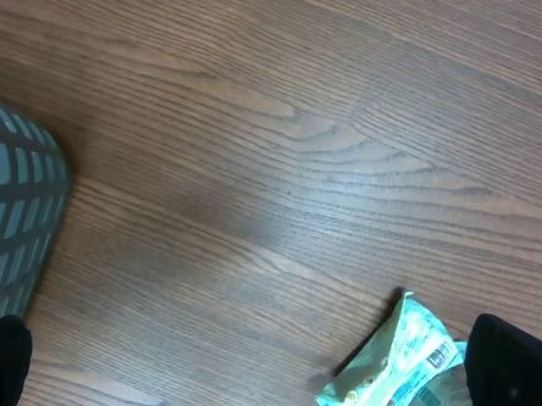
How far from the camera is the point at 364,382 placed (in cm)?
32.7

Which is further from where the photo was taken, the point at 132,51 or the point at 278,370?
the point at 278,370

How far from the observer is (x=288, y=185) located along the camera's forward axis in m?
0.347

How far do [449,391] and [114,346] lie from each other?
28.4 centimetres

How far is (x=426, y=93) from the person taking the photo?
0.353 metres

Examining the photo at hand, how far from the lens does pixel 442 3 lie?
34.9 centimetres

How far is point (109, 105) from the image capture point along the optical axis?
0.329m

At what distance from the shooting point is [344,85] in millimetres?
346

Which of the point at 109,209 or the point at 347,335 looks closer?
the point at 109,209

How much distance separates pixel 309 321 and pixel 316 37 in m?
0.248

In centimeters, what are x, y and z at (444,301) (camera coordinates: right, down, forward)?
(15.4, 8.8, 36.6)

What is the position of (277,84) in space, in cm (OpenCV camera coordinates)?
(0.5, -10.2, 34.1)

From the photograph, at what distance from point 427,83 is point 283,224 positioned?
0.174 m

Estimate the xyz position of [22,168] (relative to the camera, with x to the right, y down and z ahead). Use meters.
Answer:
(-0.141, -0.019, 0.213)

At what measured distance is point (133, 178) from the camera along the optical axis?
1.098 ft

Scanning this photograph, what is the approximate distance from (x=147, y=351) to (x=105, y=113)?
21.3 centimetres

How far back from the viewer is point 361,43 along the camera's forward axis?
34.5cm

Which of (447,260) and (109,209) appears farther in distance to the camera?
(447,260)

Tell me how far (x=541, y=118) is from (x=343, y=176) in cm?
18.0

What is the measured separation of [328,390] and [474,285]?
15.9 centimetres

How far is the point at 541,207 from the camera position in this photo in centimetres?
36.8
